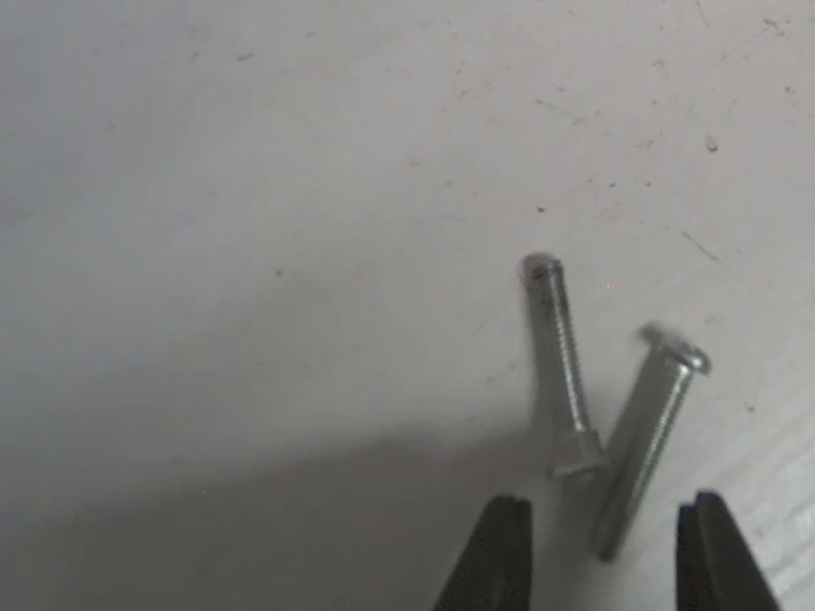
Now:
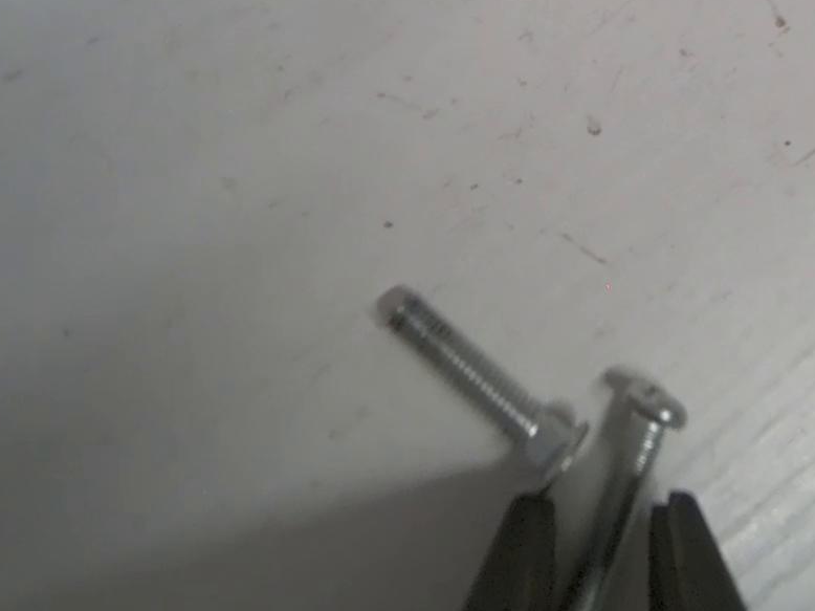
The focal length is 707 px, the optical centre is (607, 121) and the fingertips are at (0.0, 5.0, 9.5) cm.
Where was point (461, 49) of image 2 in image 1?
[605, 70]
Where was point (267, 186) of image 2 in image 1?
[444, 168]
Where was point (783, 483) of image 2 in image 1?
out of view
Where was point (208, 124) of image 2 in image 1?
[399, 112]
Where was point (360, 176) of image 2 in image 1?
[520, 167]
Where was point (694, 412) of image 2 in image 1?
[786, 394]
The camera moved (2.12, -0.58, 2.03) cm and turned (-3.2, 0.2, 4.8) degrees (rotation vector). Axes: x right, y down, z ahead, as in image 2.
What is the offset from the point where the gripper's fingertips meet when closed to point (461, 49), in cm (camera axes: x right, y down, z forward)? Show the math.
Same point in image 1: (605, 70)
Lens distortion: small
Corrected for the turn = (605, 70) rotated by (3.2, -0.2, -4.8) degrees = (597, 31)
Disparity in x = 597 - 461 = 136 px
Pixels from centre = 597 - 607 = -10 px
Depth = (focal length * move right - pixels from centre * move ahead) / disparity = (707 * 2.12 - (-10) * 2.03) / 136 = (1498.84 - (-20.3)) / 136 = 1519.14 / 136 = 11.2 cm
Right of the camera = (x - centre x) * depth / focal length = (461 - 607) * 11.2 / 707 = -2.3 cm
Down from the camera = (y - centre y) * depth / focal length = (49 - 121) * 11.2 / 707 = -1.1 cm
From the fingertips = (right, down, depth) - fingertips = (-2.3, -1.1, 11.2) - (0.0, 5.0, 9.5) = (-2.3, -6.1, 1.7) cm
Between the fingers? no
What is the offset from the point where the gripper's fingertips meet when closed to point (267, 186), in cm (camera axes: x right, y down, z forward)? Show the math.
Same point in image 1: (444, 168)
Lens distortion: small
Corrected for the turn = (444, 168) rotated by (3.2, -0.2, -4.8) degrees = (445, 142)
Disparity in x = 445 - 267 = 178 px
Pixels from centre = 445 - 607 = -162 px
Depth = (focal length * move right - pixels from centre * move ahead) / disparity = (707 * 2.12 - (-162) * 2.03) / 178 = (1498.84 - (-328.86)) / 178 = 1827.7 / 178 = 10.3 cm
Right of the camera = (x - centre x) * depth / focal length = (267 - 607) * 10.3 / 707 = -5.0 cm
Down from the camera = (y - centre y) * depth / focal length = (186 - 121) * 10.3 / 707 = 0.9 cm
From the fingertips = (right, down, depth) - fingertips = (-5.0, 0.9, 10.3) - (0.0, 5.0, 9.5) = (-5.0, -4.1, 0.8) cm
Between the fingers? no
